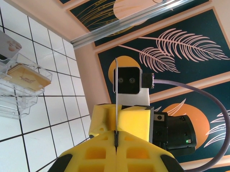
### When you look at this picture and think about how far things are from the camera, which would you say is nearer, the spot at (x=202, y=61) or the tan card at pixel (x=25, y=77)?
Between the spot at (x=202, y=61) and the tan card at pixel (x=25, y=77), the one that comes first in depth is the tan card at pixel (x=25, y=77).

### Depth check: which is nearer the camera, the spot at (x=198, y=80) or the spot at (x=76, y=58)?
In this photo, of the spot at (x=198, y=80) and the spot at (x=76, y=58), the one closer to the camera is the spot at (x=198, y=80).

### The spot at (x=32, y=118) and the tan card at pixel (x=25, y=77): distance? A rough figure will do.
The actual distance between the spot at (x=32, y=118) and the tan card at pixel (x=25, y=77) is close to 139 millimetres.

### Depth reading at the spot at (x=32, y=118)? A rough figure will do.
The spot at (x=32, y=118) lies at roughly 394 millimetres from the camera.

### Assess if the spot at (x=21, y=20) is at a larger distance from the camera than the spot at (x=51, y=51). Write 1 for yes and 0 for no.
0

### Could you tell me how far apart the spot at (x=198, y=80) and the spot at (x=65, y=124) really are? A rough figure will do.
A straight line from the spot at (x=198, y=80) to the spot at (x=65, y=124) would be 621 millimetres long.

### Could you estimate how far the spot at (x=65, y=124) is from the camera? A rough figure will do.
The distance from the camera to the spot at (x=65, y=124) is 524 millimetres.

